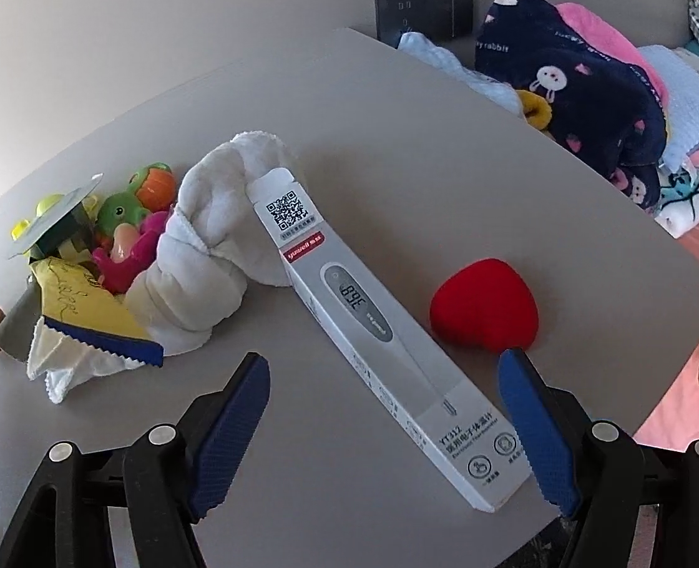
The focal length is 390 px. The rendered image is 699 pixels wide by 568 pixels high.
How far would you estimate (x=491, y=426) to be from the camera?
4.81 inches

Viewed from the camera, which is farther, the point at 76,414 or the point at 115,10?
the point at 115,10

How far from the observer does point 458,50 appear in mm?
503

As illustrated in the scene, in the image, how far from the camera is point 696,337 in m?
0.15

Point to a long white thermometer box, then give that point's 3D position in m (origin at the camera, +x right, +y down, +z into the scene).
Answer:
(383, 338), at (0.013, 0.021, 0.146)

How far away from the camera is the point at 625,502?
1.90 inches

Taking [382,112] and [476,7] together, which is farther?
[476,7]

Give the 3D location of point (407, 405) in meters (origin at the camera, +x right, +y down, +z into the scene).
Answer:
(0.020, 0.044, 0.131)

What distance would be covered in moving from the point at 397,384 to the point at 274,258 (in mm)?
92

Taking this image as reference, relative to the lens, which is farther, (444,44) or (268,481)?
(444,44)

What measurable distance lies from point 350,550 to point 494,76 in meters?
0.54

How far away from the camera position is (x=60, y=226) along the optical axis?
0.19 metres

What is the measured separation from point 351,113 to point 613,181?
31.9 cm

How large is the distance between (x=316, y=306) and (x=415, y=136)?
16.1 cm

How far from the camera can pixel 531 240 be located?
0.645 feet

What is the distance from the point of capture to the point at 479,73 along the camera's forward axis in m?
0.46

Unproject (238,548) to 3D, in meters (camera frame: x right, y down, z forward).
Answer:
(-0.049, 0.112, 0.128)

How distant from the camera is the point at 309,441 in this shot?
0.504ft

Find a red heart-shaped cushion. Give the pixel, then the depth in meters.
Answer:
[483, 316], 0.155 meters
